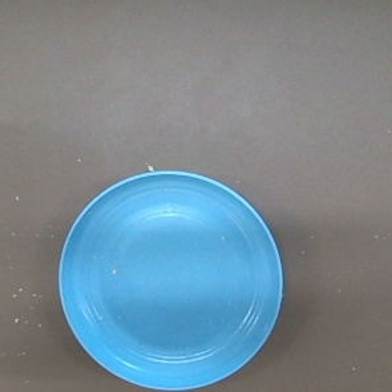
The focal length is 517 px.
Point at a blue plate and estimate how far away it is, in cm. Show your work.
Location: (171, 279)
Opposite edges: (59, 281), (282, 281)
Apparent size = 282 − 59 = 223 px
Physical size ≈ 19.8 cm
Depth = focal length × physical size / apparent size = 517 × 19.8 / 223 = 45.9 cm
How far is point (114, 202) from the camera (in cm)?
45.9
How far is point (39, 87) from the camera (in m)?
0.47
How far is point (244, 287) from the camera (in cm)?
46.5
